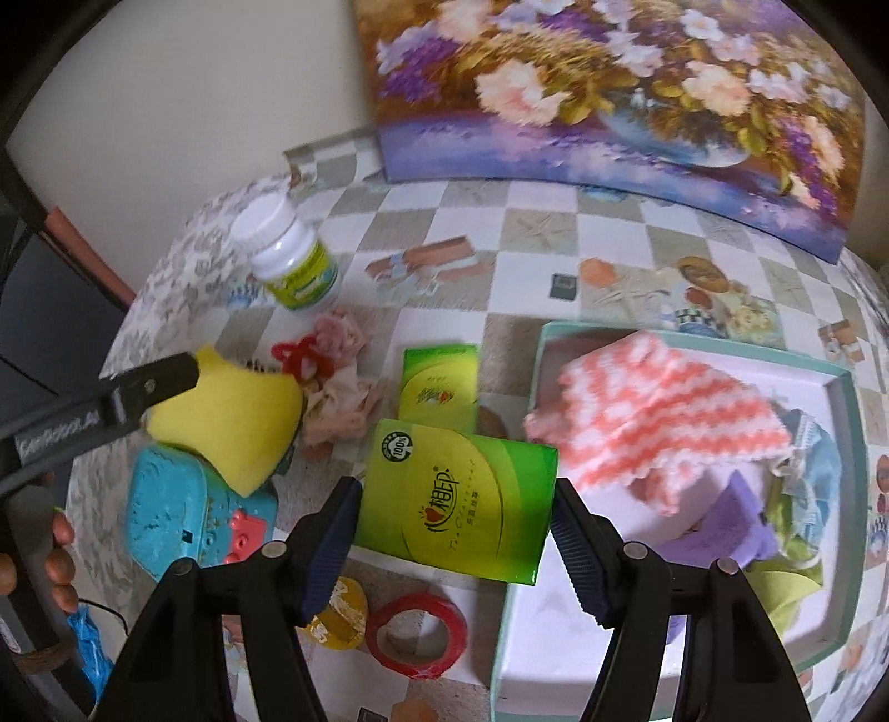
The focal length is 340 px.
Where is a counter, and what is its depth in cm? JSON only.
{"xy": [533, 234], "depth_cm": 26.4}
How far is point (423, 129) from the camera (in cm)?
27.5
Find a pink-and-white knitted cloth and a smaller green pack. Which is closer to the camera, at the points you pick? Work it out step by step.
Pink-and-white knitted cloth: at (656, 417), depth: about 17.0 cm
Smaller green pack: at (438, 382), depth: about 20.0 cm
Comparison: 17.0 < 20.0
Closer to the camera: pink-and-white knitted cloth
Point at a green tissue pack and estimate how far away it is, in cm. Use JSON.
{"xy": [456, 506], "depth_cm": 10.2}
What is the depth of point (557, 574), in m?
0.16
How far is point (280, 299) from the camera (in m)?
0.25
